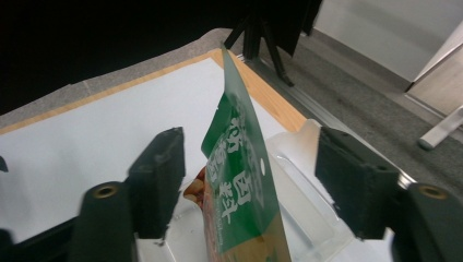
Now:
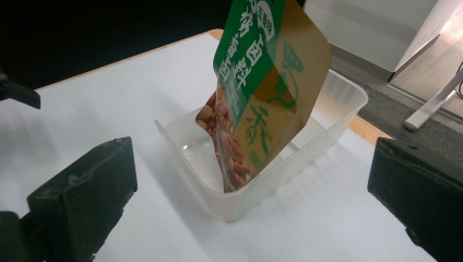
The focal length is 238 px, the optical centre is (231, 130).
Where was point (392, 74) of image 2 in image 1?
[411, 84]
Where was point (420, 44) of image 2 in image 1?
[446, 51]
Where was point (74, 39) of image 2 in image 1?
[77, 36]
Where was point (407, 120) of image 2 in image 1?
[423, 137]
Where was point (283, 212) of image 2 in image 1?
out of view
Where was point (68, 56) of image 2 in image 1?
[70, 53]
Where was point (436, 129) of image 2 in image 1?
[454, 148]
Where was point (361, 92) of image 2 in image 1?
hidden
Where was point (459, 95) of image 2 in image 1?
out of view
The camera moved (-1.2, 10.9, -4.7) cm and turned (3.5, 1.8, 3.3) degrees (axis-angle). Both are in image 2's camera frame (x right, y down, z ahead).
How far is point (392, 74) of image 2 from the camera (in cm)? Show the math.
In image 1: (411, 84)
Lens distortion: small
Without the rotation = (411, 84) rotated by (-3.5, -1.8, -3.3) degrees = (395, 90)
Shift in y = 90 − 74 = 16 px
Pixels from centre = 90 − 130 = -40 px
Depth = (focal length × move down − pixels from centre × move ahead) / shift = (238 × 10.9 − (-40) × (-4.7)) / 16 = (2594.2 − 188) / 16 = 2406.2 / 16 = 150.4 cm
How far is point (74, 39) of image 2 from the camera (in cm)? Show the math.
In image 1: (77, 36)
Lens distortion: small
Without the rotation = (77, 36) rotated by (-3.5, -1.8, -3.3) degrees = (65, 60)
Shift in y = 60 − 39 = 21 px
Pixels from centre = 60 − 130 = -70 px
Depth = (focal length × move down − pixels from centre × move ahead) / shift = (238 × 10.9 − (-70) × (-4.7)) / 21 = (2594.2 − 329) / 21 = 2265.2 / 21 = 107.9 cm
